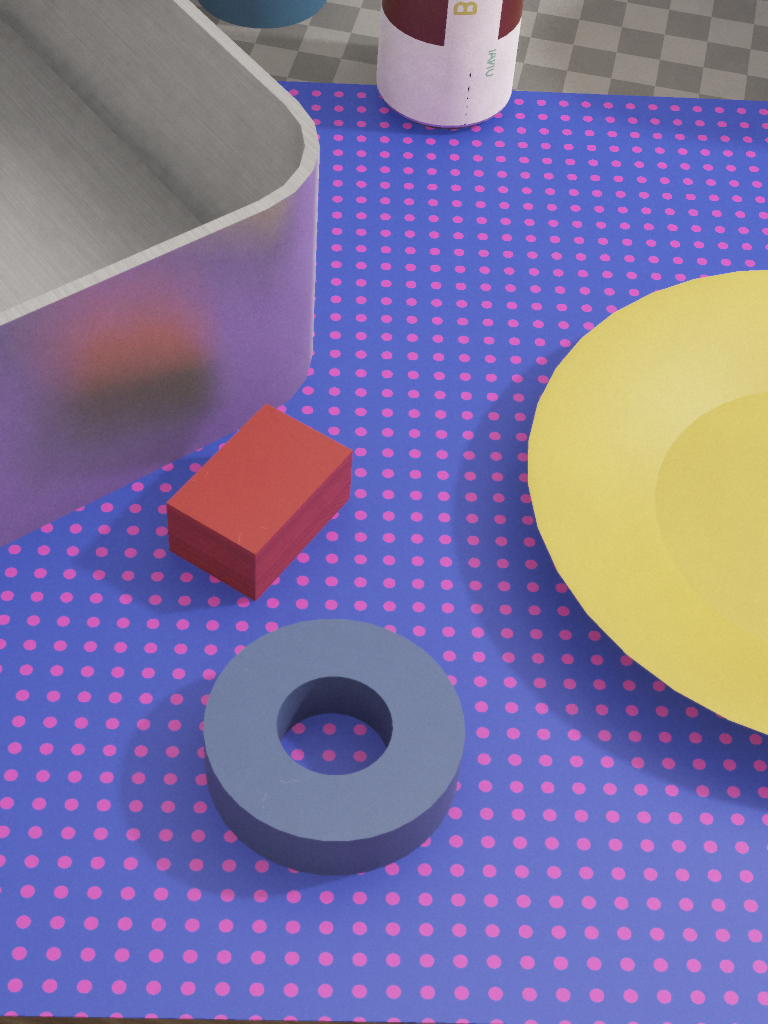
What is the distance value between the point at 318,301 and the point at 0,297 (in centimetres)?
10.9

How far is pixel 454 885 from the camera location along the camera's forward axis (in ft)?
1.57

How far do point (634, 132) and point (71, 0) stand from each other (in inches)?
8.61

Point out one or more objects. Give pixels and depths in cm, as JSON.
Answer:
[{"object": "block", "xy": [259, 501], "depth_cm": 53.2}]

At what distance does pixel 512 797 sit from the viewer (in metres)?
0.50

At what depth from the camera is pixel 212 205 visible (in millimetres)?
623

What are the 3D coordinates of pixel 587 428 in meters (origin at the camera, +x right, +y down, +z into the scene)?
(0.065, -0.027, 0.570)

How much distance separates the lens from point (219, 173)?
23.90 inches

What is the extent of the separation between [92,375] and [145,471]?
5.5 centimetres

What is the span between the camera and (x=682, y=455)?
0.58m

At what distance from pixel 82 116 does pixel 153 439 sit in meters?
0.18

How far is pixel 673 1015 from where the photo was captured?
18.11 inches

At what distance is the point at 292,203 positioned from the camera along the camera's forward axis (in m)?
0.52

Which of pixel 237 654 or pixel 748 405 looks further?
pixel 748 405

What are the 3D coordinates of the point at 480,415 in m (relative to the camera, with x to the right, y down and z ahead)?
(0.032, -0.032, 0.590)

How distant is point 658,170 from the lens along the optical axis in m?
0.68

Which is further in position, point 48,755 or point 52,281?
point 52,281
